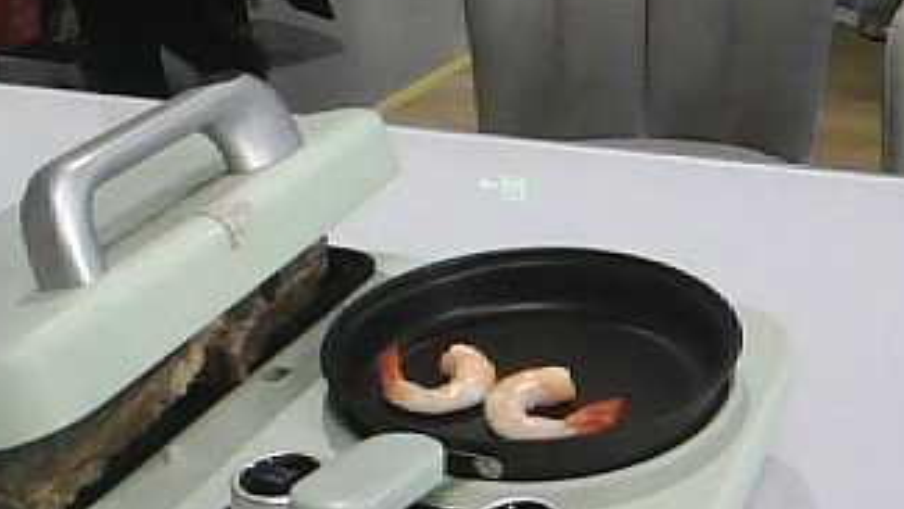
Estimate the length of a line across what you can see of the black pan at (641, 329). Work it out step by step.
True size ≈ 15.8 cm
Edges: (324, 364), (732, 364)
Size in the image = 732 - 324 = 408 px
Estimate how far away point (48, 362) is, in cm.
42.9
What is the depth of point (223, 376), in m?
0.55
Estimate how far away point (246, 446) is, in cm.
50.5
